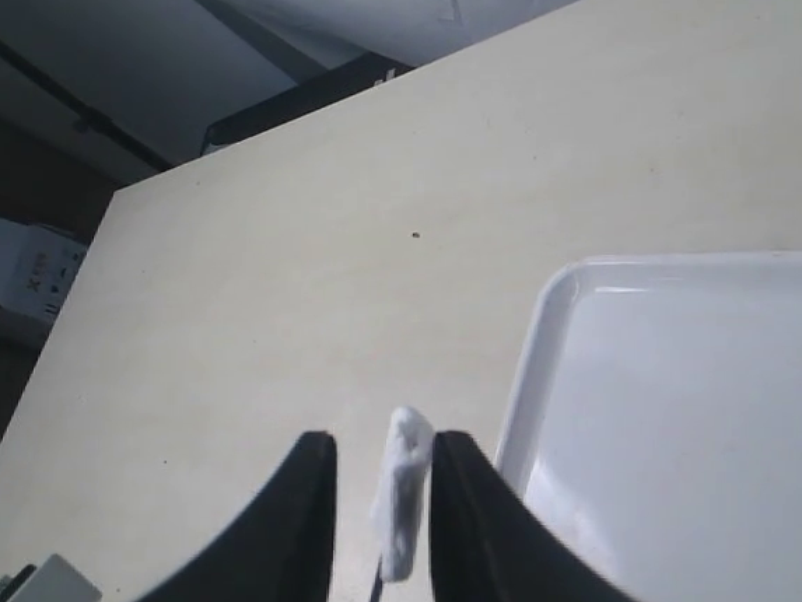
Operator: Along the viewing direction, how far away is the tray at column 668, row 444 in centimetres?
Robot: 32.4 cm
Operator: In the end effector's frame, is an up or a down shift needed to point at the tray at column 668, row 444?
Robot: Down
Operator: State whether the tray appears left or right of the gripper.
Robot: Right
